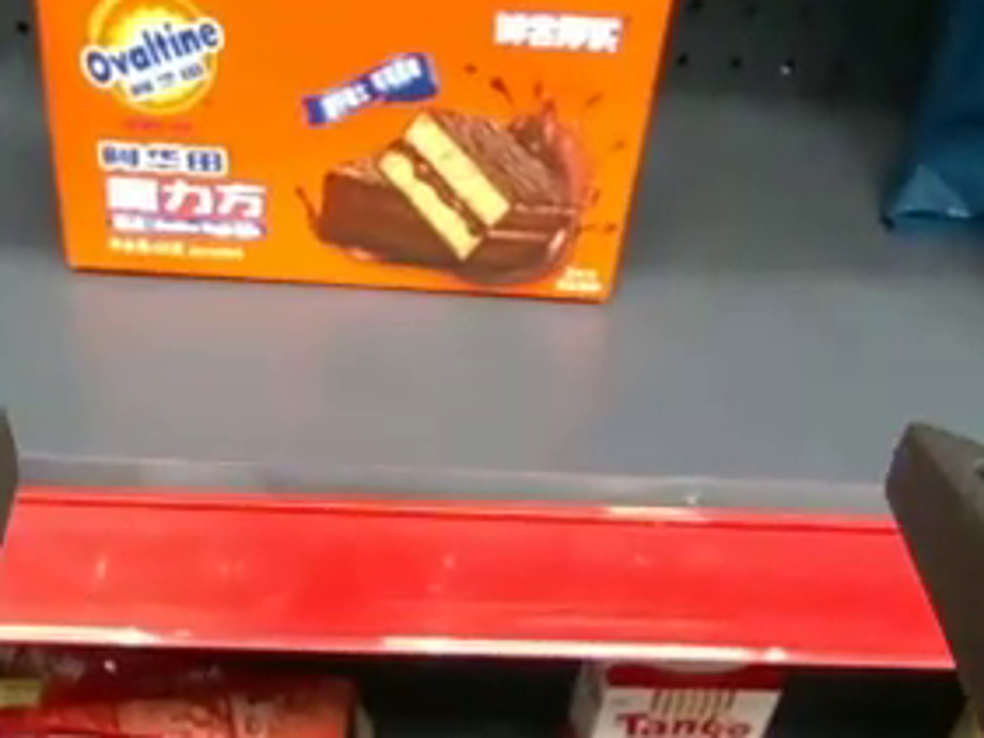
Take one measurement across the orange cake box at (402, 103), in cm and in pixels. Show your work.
Actual size: about 17.7 cm
Edge pixels: (46, 82), (647, 119)
Size in pixels = sqrt((647 - 46)^2 + (119 - 82)^2) = 602 px
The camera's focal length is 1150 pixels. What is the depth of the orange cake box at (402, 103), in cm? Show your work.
Depth = focal length * actual size / size in pixels = 1150 * 17.7 / 602 = 33.8 cm
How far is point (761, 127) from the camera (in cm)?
49.1
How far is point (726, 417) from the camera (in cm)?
32.3
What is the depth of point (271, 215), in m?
0.357
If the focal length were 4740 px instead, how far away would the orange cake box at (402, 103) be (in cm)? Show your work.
Depth = focal length * actual size / size in pixels = 4740 * 17.7 / 602 = 139.4 cm
